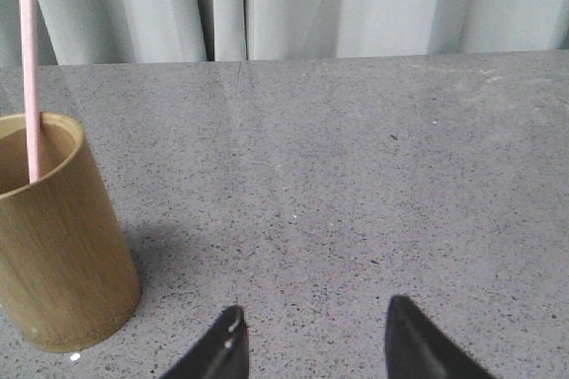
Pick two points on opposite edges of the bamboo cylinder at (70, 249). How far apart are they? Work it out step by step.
Real size ≈ 14.4 cm
Edge pixels: (70, 117), (70, 350)
Size in the image = 350 - 117 = 233 px
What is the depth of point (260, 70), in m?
0.61
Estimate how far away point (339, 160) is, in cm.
46.6
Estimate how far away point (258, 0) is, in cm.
58.3
